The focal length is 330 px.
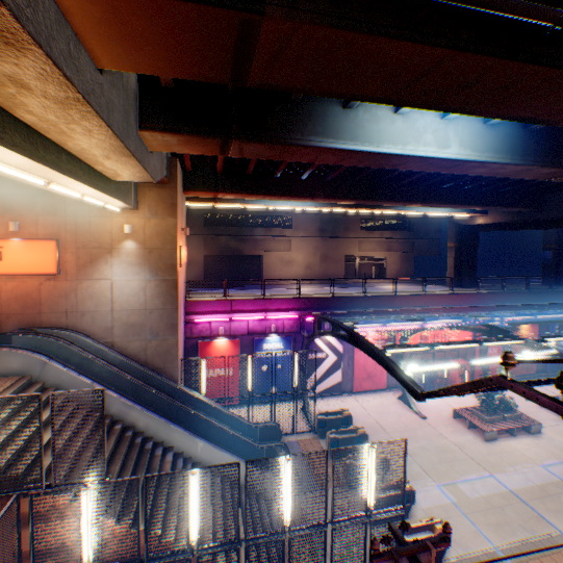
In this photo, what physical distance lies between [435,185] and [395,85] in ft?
65.2

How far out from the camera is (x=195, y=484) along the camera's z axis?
9.21 meters

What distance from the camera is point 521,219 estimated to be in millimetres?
27347

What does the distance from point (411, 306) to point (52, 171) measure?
23382 mm

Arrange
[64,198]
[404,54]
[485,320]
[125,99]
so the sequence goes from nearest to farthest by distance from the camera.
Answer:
1. [404,54]
2. [125,99]
3. [64,198]
4. [485,320]

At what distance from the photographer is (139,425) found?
1306 cm

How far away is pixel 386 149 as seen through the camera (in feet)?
34.3

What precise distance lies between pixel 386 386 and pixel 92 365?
1962cm

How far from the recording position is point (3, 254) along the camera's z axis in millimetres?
15071

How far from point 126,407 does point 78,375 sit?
2.07 metres

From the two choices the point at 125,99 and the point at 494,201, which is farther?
the point at 494,201

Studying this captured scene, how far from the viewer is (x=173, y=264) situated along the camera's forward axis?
662 inches

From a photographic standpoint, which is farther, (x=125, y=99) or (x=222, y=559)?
(x=222, y=559)

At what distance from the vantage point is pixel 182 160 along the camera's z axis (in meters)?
18.6

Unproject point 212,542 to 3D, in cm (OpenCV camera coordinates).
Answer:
(-190, 728, 987)

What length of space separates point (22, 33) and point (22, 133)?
3242mm

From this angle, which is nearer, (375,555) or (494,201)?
(375,555)

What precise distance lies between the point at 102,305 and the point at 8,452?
821 centimetres

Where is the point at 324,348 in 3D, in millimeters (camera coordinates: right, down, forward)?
(3036, 4589, 23583)

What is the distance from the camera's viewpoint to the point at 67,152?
25.7 ft

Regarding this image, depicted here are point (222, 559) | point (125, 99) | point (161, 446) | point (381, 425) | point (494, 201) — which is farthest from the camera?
point (494, 201)

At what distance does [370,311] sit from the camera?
24.0 meters

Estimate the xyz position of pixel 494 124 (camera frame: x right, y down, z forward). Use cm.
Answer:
(738, -545, 1096)
